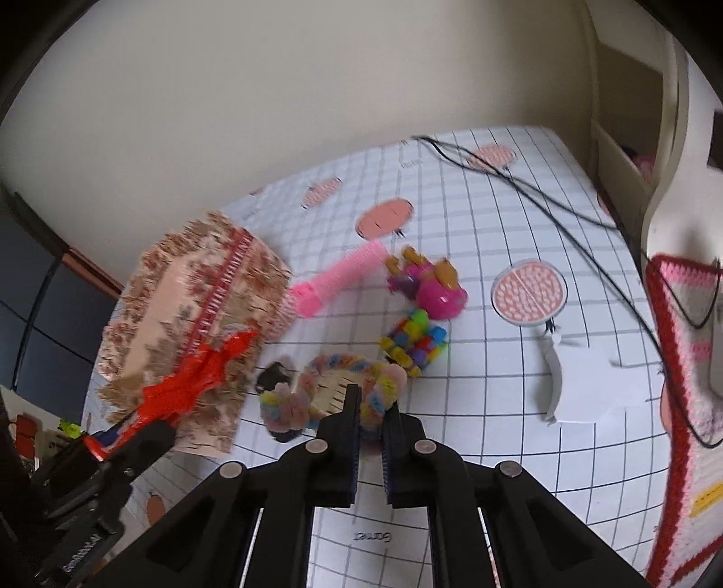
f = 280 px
1. Depth of the spot at (511,288) from the viewer, in mm?
approximately 212 mm
2. Say whether the spot at (180,482) sits closer to the lens than the spot at (459,295) does. True or false?
false
3. distance camera the spot at (198,177)
I need it in mm.
approximately 521 mm
4. Can you estimate how far the spot at (459,295) is from the spot at (180,482), in mm?
approximately 383 mm
